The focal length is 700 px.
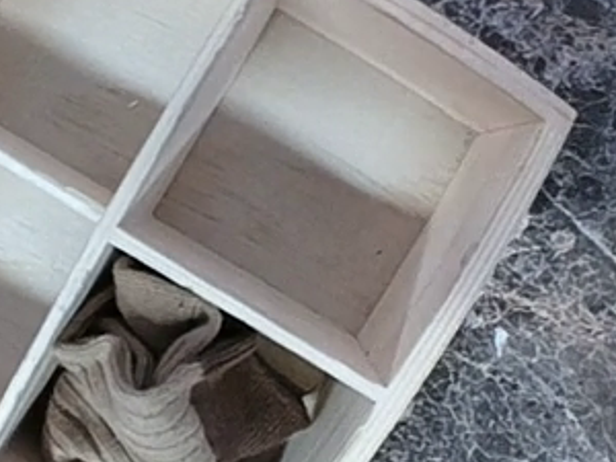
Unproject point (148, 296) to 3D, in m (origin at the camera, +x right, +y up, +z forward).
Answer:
(-0.036, -0.015, 0.156)

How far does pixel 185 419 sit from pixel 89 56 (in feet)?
0.36

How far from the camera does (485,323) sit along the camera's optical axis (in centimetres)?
21.5

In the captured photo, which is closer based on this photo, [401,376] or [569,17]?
[401,376]

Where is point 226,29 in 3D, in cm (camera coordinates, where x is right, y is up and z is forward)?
(-1.7, 4.4, 14.8)

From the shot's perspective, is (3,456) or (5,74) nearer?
(3,456)

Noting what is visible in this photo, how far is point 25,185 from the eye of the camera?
197mm

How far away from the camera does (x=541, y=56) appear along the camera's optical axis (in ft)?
0.69

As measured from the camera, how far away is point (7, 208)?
0.20 metres

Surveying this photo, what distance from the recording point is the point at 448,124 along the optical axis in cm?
20.5

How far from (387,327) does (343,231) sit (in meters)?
0.04

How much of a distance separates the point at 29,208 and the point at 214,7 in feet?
0.27

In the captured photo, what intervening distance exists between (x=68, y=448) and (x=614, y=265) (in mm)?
175

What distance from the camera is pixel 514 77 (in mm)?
154

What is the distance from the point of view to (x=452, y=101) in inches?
7.61

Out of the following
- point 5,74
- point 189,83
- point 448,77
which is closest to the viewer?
point 189,83

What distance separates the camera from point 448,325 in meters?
0.16

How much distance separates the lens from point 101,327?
16.3 centimetres

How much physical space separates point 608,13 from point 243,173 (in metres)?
0.13

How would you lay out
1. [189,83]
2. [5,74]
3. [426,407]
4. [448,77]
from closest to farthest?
[189,83] → [448,77] → [5,74] → [426,407]

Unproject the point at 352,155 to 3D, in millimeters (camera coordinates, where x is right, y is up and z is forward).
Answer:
(13, 22, 204)

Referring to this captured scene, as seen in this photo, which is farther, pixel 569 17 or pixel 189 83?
pixel 569 17

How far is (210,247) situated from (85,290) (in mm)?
51
